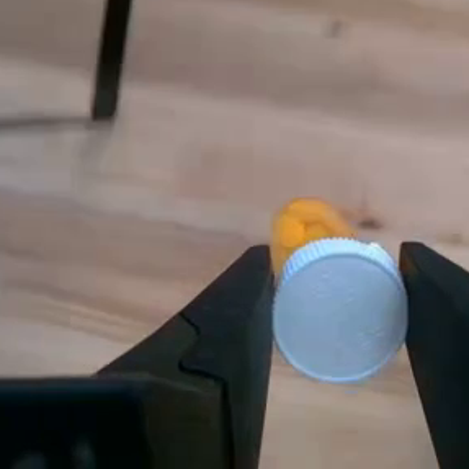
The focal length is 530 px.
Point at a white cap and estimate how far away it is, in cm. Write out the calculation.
Pixel: (340, 309)
Edges: (339, 239), (339, 383)
Apparent span = 383 - 239 = 144 px
Real span ≈ 2.6 cm
Depth = focal length · real span / apparent span = 530 · 2.6 / 144 = 9.6 cm
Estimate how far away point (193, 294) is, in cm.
25.5
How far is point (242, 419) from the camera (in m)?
0.071
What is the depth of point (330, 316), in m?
0.096
